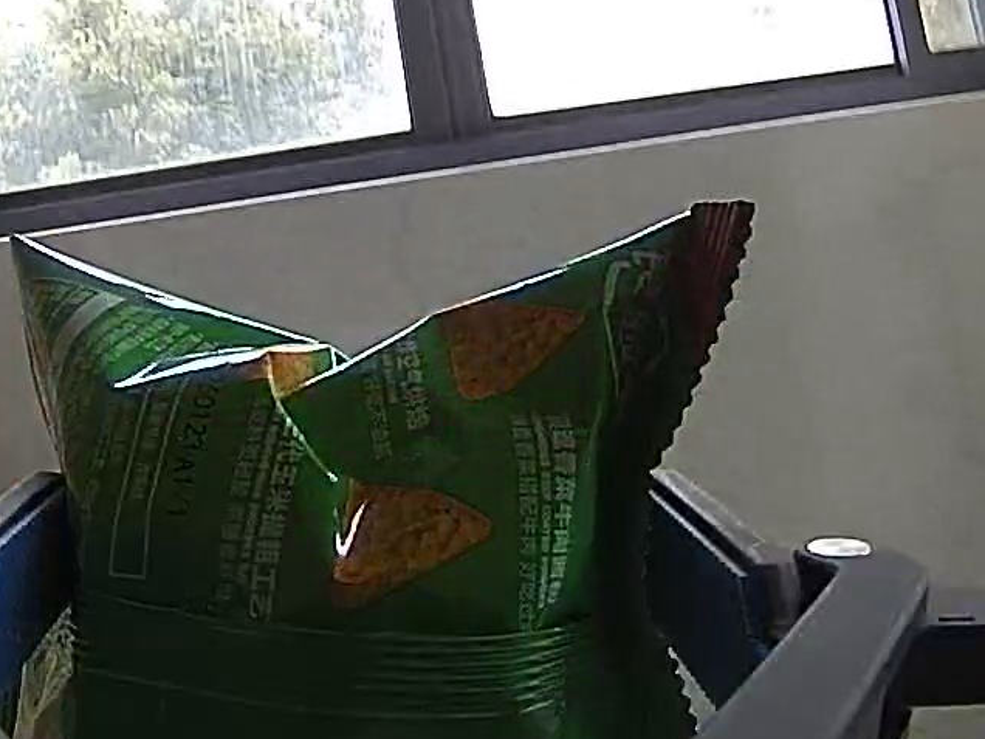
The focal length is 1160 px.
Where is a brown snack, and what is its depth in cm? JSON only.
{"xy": [497, 344], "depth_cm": 11.7}
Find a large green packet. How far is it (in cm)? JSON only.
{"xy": [360, 581], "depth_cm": 11.0}
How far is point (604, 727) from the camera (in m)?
0.110
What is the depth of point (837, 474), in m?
1.488
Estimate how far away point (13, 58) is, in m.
1.705
